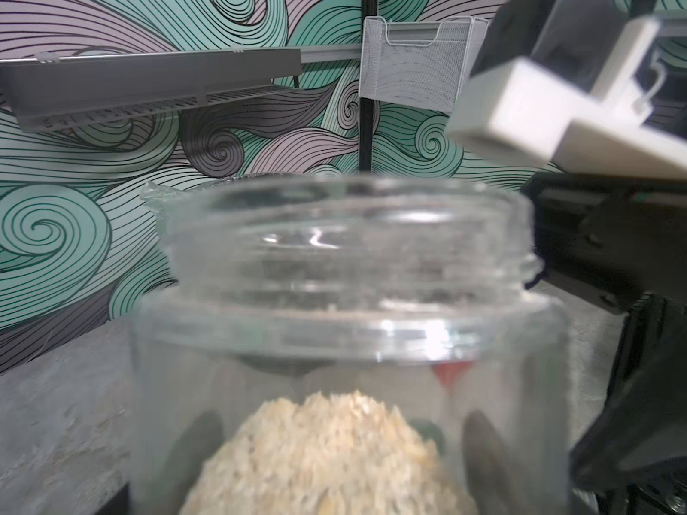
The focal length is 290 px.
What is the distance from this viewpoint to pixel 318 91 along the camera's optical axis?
733mm

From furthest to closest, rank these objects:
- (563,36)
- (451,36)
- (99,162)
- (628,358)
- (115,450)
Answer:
1. (451,36)
2. (99,162)
3. (628,358)
4. (115,450)
5. (563,36)

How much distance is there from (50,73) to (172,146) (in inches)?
9.81

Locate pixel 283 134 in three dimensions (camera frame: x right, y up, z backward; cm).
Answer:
(-14.9, 28.2, -71.2)

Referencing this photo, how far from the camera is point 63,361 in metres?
0.475

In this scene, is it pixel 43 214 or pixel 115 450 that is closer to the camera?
pixel 115 450

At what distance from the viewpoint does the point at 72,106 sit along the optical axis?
1.085 ft

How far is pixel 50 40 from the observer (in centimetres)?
39.9

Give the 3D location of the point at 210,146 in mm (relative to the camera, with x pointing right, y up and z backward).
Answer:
(-279, 216, -606)

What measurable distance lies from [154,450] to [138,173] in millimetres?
581

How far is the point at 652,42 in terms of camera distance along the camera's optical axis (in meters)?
0.086

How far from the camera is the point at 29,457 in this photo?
36.0 cm

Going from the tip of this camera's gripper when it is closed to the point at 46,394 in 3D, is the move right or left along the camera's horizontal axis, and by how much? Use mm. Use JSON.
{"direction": "left", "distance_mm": 451}

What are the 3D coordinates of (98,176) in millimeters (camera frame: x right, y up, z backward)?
(-424, 131, -495)

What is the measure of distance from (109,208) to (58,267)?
125 mm

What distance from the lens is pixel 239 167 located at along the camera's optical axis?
66.6cm

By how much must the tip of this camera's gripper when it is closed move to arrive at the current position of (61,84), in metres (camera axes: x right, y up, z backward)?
(-0.310, 0.231, -0.223)

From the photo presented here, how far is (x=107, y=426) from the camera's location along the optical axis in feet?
1.277

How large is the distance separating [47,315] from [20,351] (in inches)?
2.64

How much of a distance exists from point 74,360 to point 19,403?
7.8cm

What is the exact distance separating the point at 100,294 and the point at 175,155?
0.952 feet

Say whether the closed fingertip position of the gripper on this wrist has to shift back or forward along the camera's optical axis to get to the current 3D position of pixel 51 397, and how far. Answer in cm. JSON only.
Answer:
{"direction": "forward", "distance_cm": 33.0}

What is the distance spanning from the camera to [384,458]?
0.072m

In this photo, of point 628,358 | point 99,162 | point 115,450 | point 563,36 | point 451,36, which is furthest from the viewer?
point 451,36

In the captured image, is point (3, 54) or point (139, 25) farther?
point (139, 25)

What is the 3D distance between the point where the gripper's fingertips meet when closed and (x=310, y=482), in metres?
0.036

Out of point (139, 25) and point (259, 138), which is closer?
point (139, 25)
